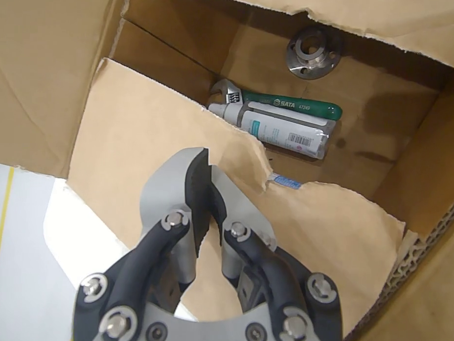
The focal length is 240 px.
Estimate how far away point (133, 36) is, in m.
0.192
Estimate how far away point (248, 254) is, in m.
0.079
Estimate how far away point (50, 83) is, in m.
0.180
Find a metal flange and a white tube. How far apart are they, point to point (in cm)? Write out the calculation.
Metal flange: at (313, 53), depth: about 24.3 cm
White tube: at (287, 134), depth: about 22.9 cm
Gap across the image: about 9.5 cm
Depth gap = 24.3 - 22.9 = 1.4 cm
Distance = sqrt(gap across the image^2 + depth gap^2) = sqrt(9.5^2 + 1.4^2) = 9.6 cm
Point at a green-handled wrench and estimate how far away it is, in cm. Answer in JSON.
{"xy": [296, 105], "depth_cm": 24.9}
